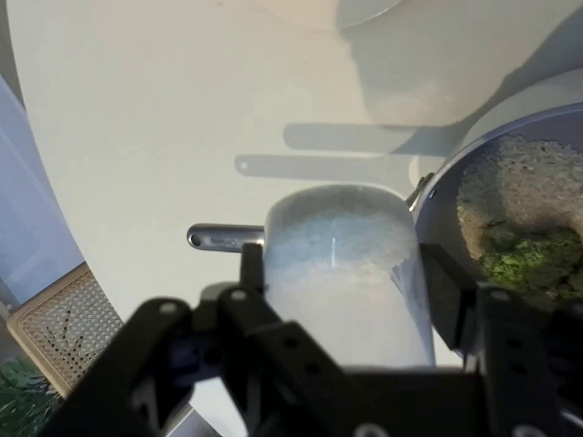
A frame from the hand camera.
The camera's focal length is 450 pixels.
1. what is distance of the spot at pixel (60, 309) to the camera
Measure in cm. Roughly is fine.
104cm.
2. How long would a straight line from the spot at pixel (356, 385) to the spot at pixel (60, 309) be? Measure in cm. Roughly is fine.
113cm.
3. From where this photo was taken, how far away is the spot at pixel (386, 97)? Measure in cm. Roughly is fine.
38cm.
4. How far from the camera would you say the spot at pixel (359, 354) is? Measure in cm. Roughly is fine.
15cm.
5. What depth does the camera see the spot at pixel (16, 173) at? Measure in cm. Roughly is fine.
199cm.
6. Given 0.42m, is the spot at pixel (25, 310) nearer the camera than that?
No.
